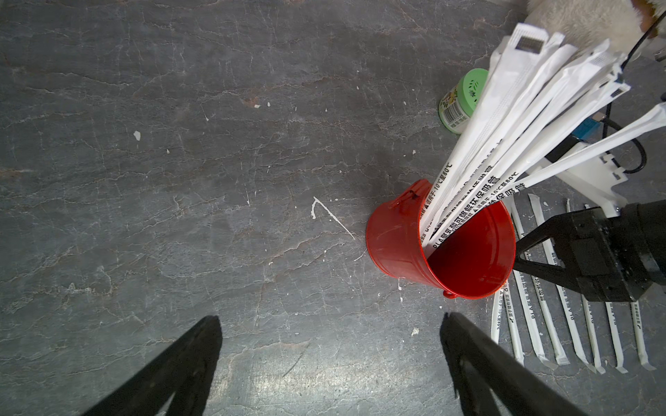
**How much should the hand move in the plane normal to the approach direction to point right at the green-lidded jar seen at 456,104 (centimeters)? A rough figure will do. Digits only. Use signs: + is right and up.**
[+17, +5]

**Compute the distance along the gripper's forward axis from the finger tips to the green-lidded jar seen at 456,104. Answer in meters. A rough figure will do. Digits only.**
0.27

